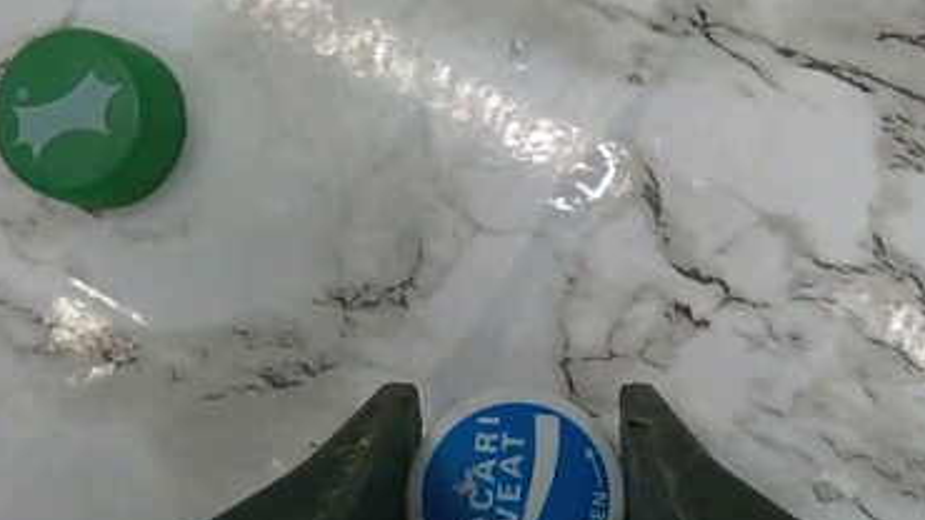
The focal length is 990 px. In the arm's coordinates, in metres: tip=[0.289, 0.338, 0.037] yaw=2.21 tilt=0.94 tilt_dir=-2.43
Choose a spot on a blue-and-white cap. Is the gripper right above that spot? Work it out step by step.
Blue-and-white cap: at (516, 498)
Spot straight below the gripper: (519, 412)
Gap right in the image ≈ 0.002 m
Gap up in the image ≈ -0.009 m
Image right, in the arm's axes = (cos(yaw), sin(yaw)) = (cos(2.21), sin(2.21)) = (-0.597, 0.803)
Image up, in the arm's axes = (-sin(yaw), cos(yaw)) = (-0.803, -0.597)
Move = gap right × image right + gap up × image up = 0.002 × (-0.597, 0.803) + (-0.009) × (-0.803, -0.597) = (0.006, 0.007) m
Goal = tip + move = (0.289, 0.338) + (0.006, 0.007) = (0.295, 0.345) m
Distance to move = √(0.006² + 0.007²) = 0.009 m
Lined up (within 0.02 m)? 0.009 < 0.02, so yes
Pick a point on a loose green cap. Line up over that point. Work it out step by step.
Loose green cap: at (91, 121)
Spot straight below the gripper: (519, 412)
Gap right in the image ≈ -0.071 m
Gap up in the image ≈ 0.048 m
Image right, in the arm's axes = (cos(yaw), sin(yaw)) = (cos(2.21), sin(2.21)) = (-0.597, 0.803)
Image up, in the arm's axes = (-sin(yaw), cos(yaw)) = (-0.803, -0.597)
Move = gap right × image right + gap up × image up = -0.071 × (-0.597, 0.803) + 0.048 × (-0.803, -0.597) = (0.004, -0.086) m
Goal = tip + move = (0.289, 0.338) + (0.004, -0.086) = (0.293, 0.252) m
Distance to move = √(0.004² + (-0.086)²) = 0.086 m
Lined up before the move (within 0.02 m)? 0.086 ≥ 0.02, so no
